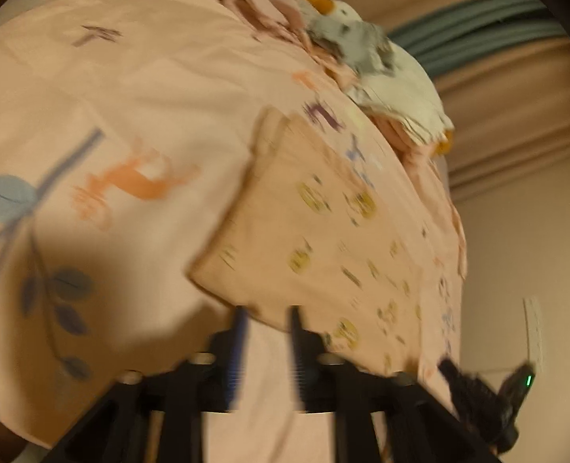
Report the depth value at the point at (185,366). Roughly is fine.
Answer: 7 cm
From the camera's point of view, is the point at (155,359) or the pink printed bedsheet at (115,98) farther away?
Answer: the pink printed bedsheet at (115,98)
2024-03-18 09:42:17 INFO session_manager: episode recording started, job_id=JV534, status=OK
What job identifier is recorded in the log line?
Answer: JV534
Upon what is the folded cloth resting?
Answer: The folded cloth is resting on a printed sheet.
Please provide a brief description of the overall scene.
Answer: The photograph shows a light-coloured sheet printed with animals and leafy branches, viewed from above at a tilted angle. A folded tan cloth with a small yellow and dark pattern lies in front of a dark two-fingered gripper. Further soft items are gathered at the top, near a pale wall and some hanging or folded fabric.
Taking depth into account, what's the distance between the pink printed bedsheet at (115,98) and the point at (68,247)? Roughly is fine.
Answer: 11 cm
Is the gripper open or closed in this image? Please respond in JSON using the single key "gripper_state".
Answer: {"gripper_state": "open"}
